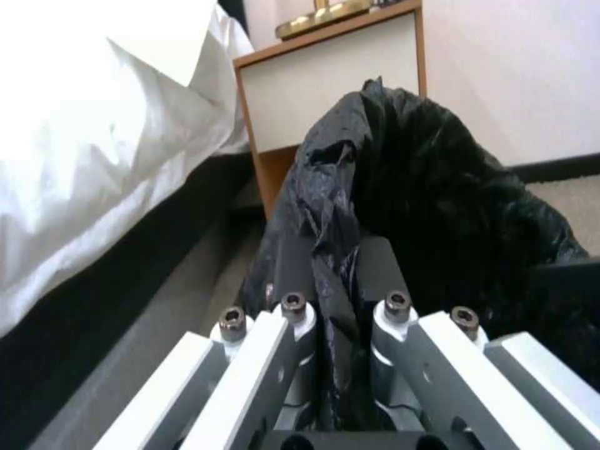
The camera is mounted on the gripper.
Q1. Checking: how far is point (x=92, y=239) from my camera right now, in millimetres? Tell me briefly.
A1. Somewhere near 382 millimetres.

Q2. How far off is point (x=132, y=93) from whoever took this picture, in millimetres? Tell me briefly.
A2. Somewhere near 439 millimetres.

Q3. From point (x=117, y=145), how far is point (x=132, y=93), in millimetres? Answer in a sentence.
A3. I'd say 70 millimetres.

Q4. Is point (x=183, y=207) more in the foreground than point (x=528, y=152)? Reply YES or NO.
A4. YES

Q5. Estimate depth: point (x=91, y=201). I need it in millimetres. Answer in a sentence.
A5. I'd estimate 374 millimetres.

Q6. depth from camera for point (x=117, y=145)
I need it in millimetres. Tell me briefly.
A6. Maybe 408 millimetres.

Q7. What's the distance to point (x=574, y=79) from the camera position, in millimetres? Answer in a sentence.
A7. I'd say 785 millimetres.

